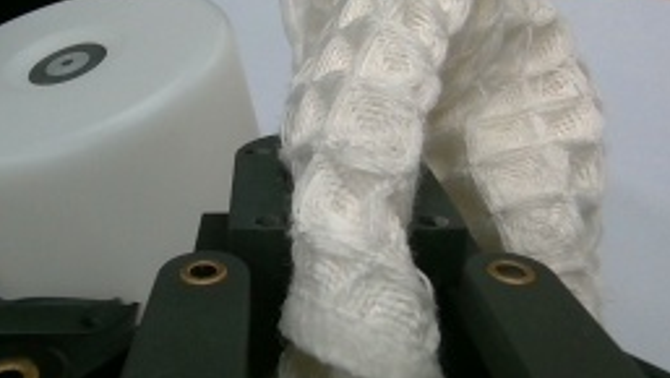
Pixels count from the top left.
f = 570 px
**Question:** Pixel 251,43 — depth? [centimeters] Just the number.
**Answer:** 38.0

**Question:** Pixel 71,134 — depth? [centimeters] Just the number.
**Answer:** 11.3

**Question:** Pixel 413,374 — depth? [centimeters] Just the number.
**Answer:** 6.8

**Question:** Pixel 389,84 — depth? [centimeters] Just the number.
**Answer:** 7.8

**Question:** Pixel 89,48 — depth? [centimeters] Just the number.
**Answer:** 13.7

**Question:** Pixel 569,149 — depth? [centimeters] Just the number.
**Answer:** 10.6

